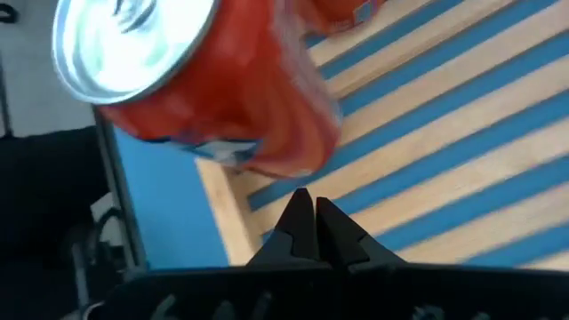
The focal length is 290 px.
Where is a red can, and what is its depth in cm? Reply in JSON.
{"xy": [329, 16], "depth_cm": 15.9}
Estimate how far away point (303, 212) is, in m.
0.088
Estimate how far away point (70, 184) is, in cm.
54.0
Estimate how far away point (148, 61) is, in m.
0.079
